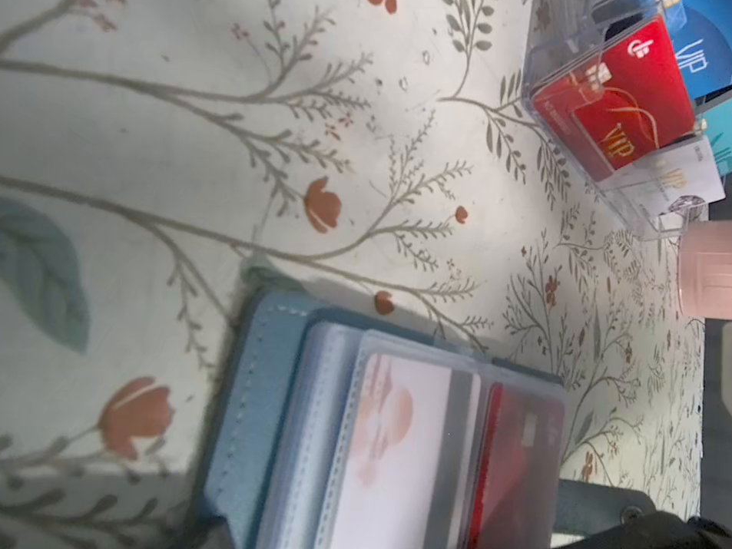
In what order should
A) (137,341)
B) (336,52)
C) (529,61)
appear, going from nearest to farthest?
(137,341)
(336,52)
(529,61)

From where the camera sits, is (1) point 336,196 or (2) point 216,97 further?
(1) point 336,196

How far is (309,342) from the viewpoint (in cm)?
11.6

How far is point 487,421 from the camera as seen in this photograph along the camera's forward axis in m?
0.158

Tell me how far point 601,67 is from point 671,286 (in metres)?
0.314

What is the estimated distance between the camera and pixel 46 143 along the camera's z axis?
88mm

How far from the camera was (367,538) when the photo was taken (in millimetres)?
124

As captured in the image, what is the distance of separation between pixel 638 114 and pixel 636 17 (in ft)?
0.165

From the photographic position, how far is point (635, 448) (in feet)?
1.104

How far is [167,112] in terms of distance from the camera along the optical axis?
0.100m

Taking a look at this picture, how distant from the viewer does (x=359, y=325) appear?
13.5 centimetres

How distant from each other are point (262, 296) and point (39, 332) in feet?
0.120

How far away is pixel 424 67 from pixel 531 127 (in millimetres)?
73

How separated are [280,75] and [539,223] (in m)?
0.135

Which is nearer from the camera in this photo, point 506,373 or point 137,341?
point 137,341

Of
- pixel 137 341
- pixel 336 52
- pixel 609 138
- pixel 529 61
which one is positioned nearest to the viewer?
pixel 137 341

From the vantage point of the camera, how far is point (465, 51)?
166mm

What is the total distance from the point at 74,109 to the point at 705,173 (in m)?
0.296

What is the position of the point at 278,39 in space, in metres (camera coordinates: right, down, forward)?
(-0.017, -0.047, 0.115)

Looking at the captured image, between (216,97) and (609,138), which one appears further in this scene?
(609,138)

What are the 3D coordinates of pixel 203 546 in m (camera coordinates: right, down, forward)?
(-0.025, 0.042, 0.096)

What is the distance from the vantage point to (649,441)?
364mm

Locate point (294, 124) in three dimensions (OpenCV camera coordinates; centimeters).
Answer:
(-1.4, -3.1, 11.9)
